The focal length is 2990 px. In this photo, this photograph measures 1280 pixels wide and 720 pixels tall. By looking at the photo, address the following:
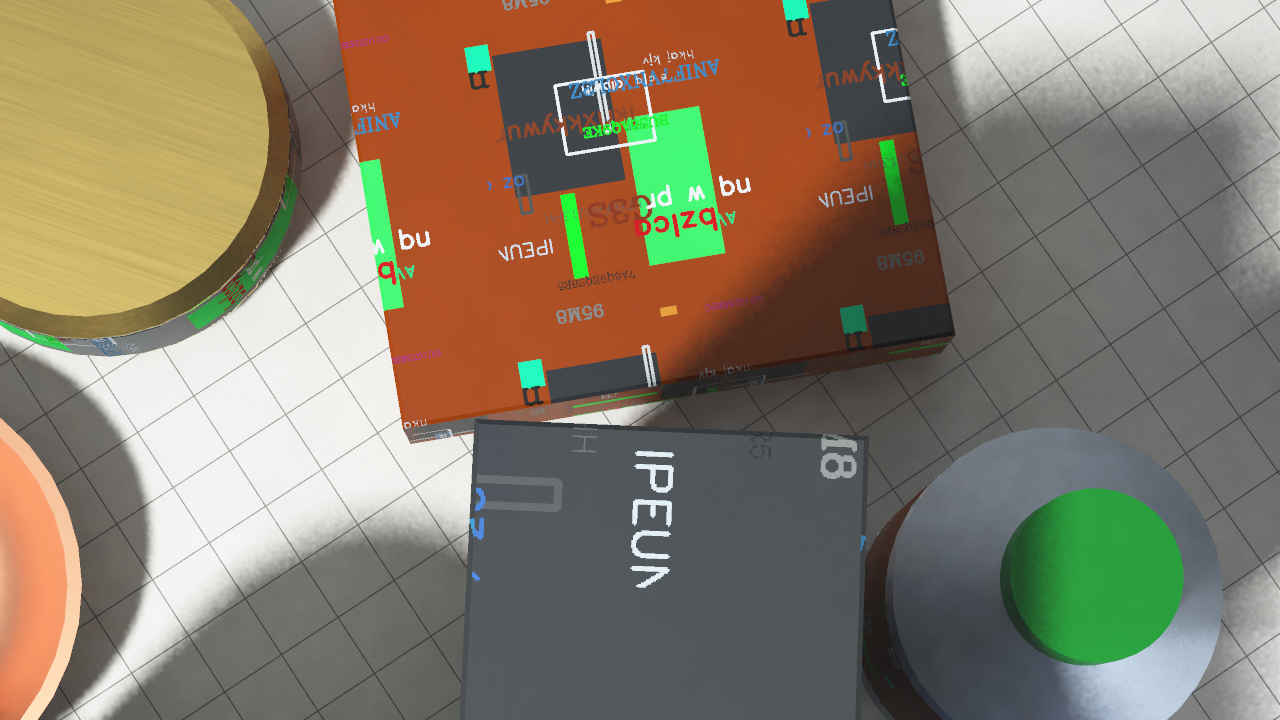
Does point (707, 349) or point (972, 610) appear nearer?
point (972, 610)

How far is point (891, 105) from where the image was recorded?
0.641 meters

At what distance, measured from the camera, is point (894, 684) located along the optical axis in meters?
0.595

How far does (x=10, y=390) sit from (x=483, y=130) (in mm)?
121

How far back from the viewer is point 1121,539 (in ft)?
1.691

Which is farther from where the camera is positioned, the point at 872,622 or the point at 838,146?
the point at 838,146

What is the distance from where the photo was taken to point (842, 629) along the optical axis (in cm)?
43.6

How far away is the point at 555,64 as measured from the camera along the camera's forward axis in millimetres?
642

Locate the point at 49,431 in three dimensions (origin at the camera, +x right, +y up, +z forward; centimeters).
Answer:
(-13.0, -1.6, 65.8)

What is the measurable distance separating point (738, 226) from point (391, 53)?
0.083m

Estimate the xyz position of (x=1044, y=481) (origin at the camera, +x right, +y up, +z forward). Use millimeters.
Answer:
(73, -22, 542)

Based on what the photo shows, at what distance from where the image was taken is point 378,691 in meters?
0.651

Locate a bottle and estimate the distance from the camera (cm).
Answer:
(1042, 587), 51.4 cm

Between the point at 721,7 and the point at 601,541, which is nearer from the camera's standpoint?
the point at 601,541

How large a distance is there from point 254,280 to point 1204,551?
0.219m

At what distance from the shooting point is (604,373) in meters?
0.632

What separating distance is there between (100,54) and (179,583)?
11.6cm

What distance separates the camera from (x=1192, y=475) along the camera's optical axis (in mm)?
660
